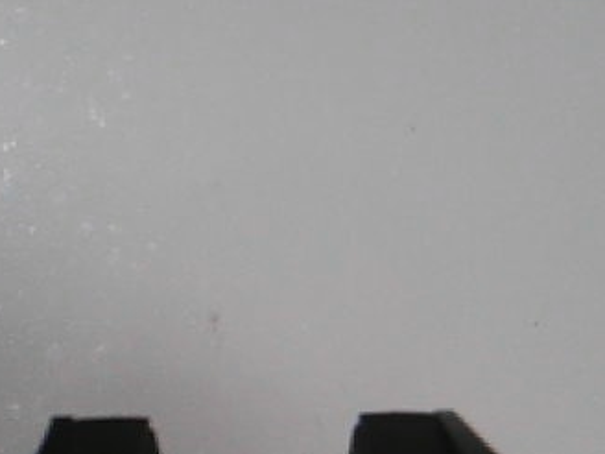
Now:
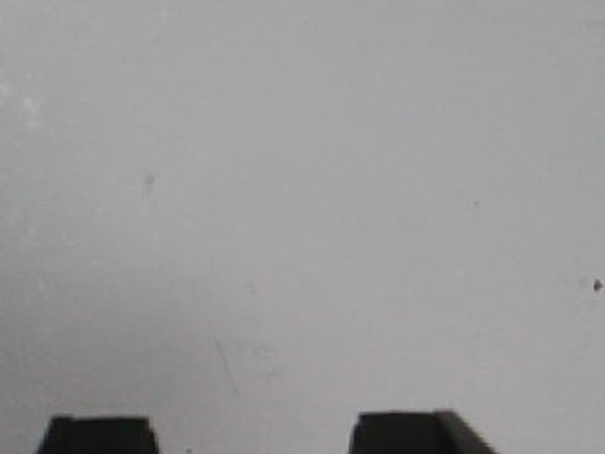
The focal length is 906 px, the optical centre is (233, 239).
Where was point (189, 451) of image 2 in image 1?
out of view
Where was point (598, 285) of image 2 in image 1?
out of view
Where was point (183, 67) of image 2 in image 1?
[241, 209]
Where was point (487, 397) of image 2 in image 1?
out of view
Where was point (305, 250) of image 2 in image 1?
[368, 379]
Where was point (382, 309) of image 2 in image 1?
hidden
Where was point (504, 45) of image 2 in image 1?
[549, 166]
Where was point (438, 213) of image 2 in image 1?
[497, 335]
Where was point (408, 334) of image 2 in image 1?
out of view
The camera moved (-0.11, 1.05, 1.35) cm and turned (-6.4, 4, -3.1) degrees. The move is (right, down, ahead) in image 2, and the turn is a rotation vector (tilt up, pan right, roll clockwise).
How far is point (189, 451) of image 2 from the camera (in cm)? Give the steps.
Match in image 1: out of view, so can't triangulate
Depth ≈ 25.8 cm
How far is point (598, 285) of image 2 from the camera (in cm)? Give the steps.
Match in image 1: out of view, so can't triangulate
Depth ≈ 30.0 cm
